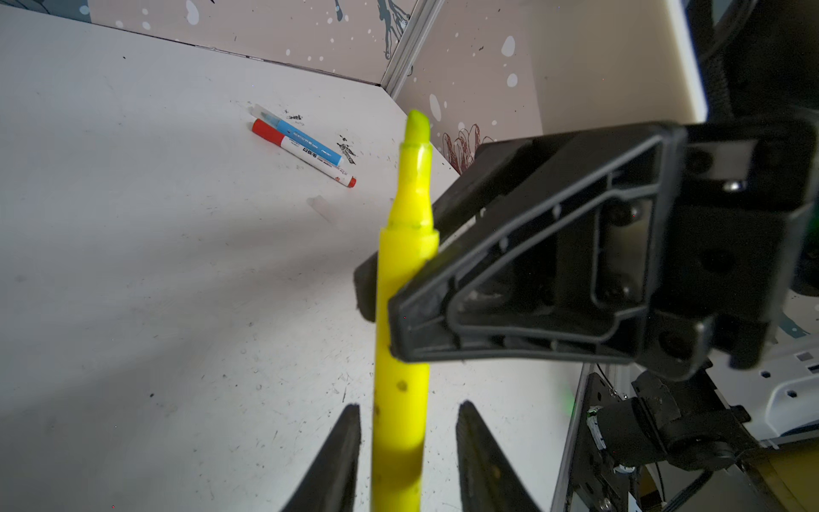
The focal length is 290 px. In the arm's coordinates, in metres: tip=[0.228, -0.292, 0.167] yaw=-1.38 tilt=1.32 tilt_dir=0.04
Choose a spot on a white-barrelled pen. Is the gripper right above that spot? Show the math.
White-barrelled pen: pixel (310, 156)
Where the gripper would land: (405, 416)
Offset right in the image ≈ -0.069 m
Offset up in the image ≈ 0.336 m
Image right, in the arm's axes = (cos(yaw), sin(yaw)) = (cos(-1.38), sin(-1.38)) = (0.190, -0.982)
Image up, in the arm's axes = (-sin(yaw), cos(yaw)) = (0.982, 0.190)
Move = offset right × image right + offset up × image up = -0.069 × (0.190, -0.982) + 0.336 × (0.982, 0.190) = (0.317, 0.132) m
New position = tip + move = (0.228, -0.292) + (0.317, 0.132) = (0.545, -0.160) m
Length of the move = √(0.317² + 0.132²) = 0.343 m
Lined up (within 0.02 m)? 0.343 ≥ 0.02, so no
